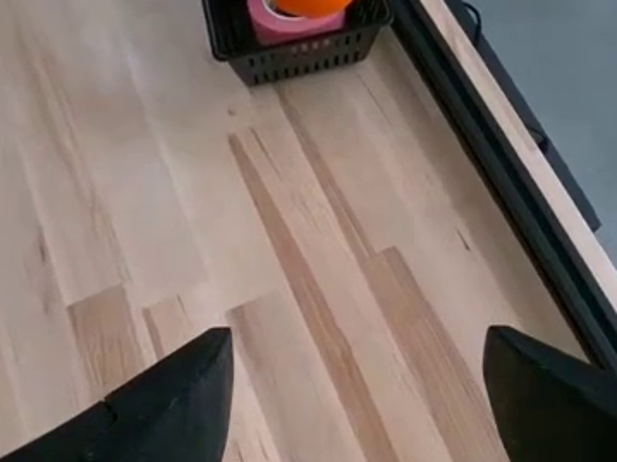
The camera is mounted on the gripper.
| the point at (x=85, y=191) or the point at (x=145, y=461) farther away | point at (x=85, y=191) |
| camera depth of the point at (x=519, y=304) (centimeters) | 33.0 |
| the point at (x=408, y=33) distance from viewpoint (centimeters) | 38.9 |
| the point at (x=262, y=375) distance from lens (centimeters) | 32.5 |
| the point at (x=427, y=67) camera range (centimeters) | 38.1 |
| the point at (x=375, y=383) depth from viewpoint (centimeters) | 32.0 |
